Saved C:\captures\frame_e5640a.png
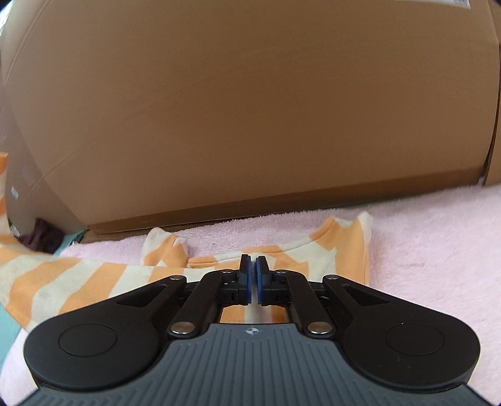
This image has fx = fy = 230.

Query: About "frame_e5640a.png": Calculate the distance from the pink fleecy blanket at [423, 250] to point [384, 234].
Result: Roughly 1.4 inches.
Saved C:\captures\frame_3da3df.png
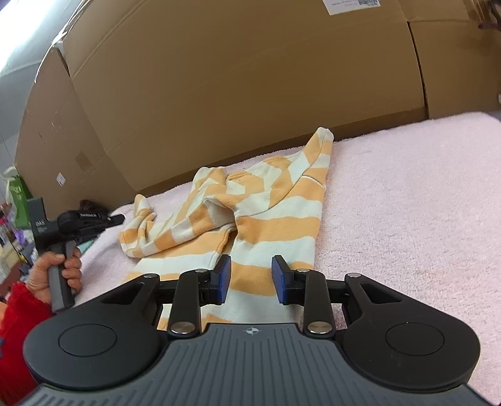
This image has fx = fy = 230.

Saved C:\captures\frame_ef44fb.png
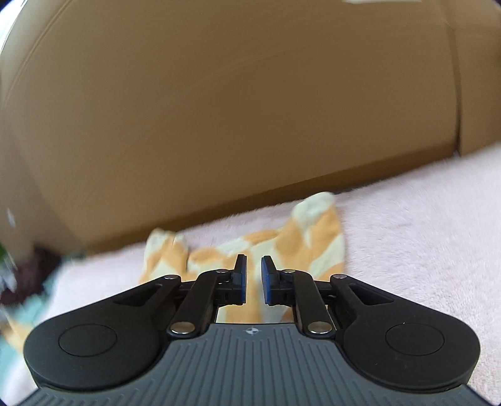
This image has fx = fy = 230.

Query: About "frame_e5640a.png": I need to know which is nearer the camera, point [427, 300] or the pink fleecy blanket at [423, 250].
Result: Point [427, 300].
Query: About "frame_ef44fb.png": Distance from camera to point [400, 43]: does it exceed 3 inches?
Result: Yes.
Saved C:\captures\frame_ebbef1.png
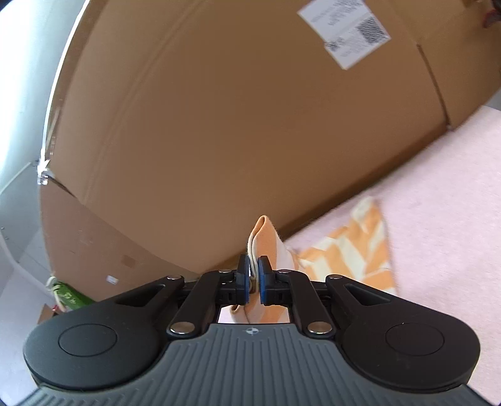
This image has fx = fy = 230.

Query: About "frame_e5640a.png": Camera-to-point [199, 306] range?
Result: Roughly 2.8 inches.
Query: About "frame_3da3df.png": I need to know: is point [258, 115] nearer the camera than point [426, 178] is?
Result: No.
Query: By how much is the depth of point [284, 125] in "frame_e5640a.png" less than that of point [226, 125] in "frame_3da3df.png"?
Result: 7.8 inches.
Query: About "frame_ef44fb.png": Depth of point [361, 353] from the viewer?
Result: Roughly 1.7 inches.
